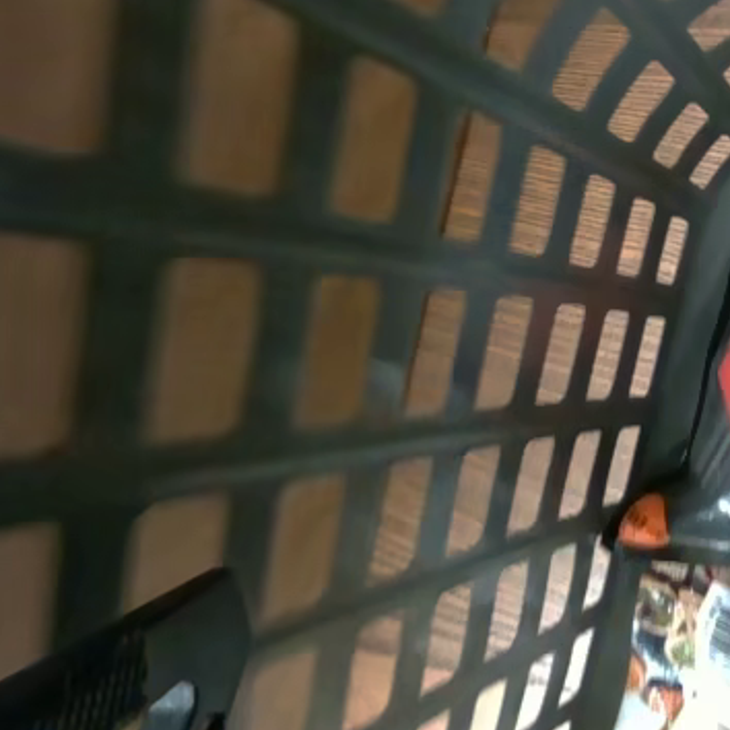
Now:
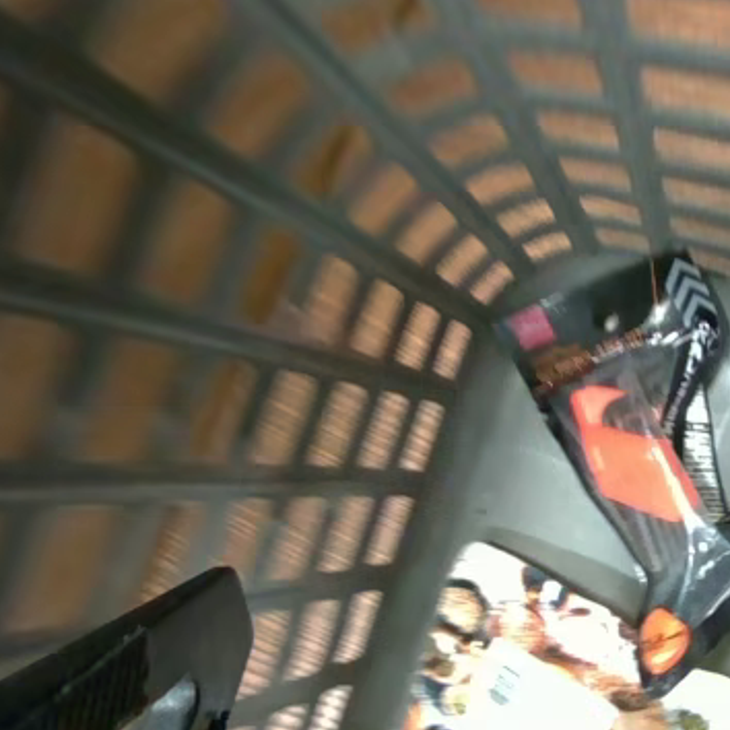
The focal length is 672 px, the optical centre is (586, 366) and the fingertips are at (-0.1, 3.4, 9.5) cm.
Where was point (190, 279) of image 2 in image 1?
[384, 192]
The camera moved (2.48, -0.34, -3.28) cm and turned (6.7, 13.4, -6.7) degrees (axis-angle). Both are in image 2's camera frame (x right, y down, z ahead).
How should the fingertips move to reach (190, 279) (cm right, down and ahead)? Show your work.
Match in image 1: (384, 192)
Lens distortion: small
With the camera's turn undone = (384, 192) rotated by (-6.7, -13.4, 6.7) degrees = (224, 227)
Parallax in y = 227 − 279 = -52 px
Pixels from centre = 227 − 366 = -139 px
Depth = (focal length × move down − pixels from centre × move ahead) ÷ parallax = (672 × (-0.34) − (-139) × (-3.28)) ÷ (-52) = (-228.48 − 455.92) ÷ (-52) = -684.4 ÷ (-52) = 13.2 cm
Right of the camera = (x − centre x) × depth ÷ focal length = (190 − 586) × 13.2 ÷ 672 = -7.8 cm
Down from the camera = (y − centre y) × depth ÷ focal length = (279 − 366) × 13.2 ÷ 672 = -1.7 cm
Offset = (right, down, depth) − fingertips = (-7.8, -1.7, 13.2) − (-0.1, 3.4, 9.5) = (-7.7, -5.1, 3.7) cm
Would closing now pinch that exact spot? no
